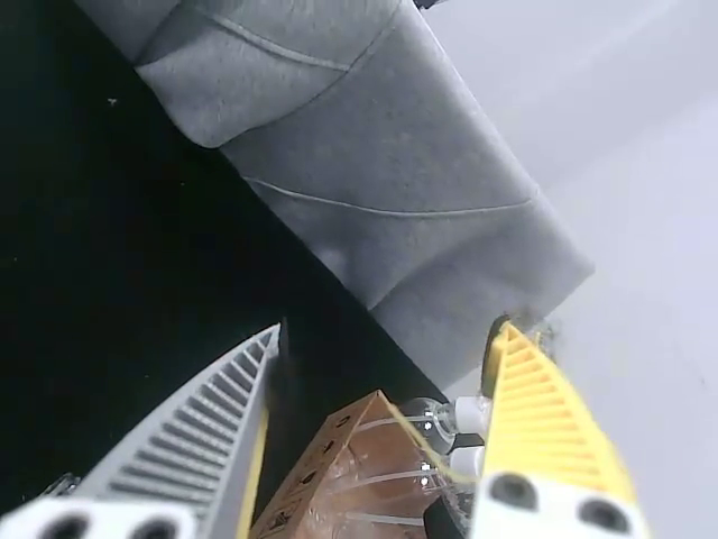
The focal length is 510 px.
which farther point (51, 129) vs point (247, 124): Point (247, 124).
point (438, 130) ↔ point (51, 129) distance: 25.4 cm.
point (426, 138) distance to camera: 37.0 cm.
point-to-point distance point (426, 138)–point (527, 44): 105.2 cm.
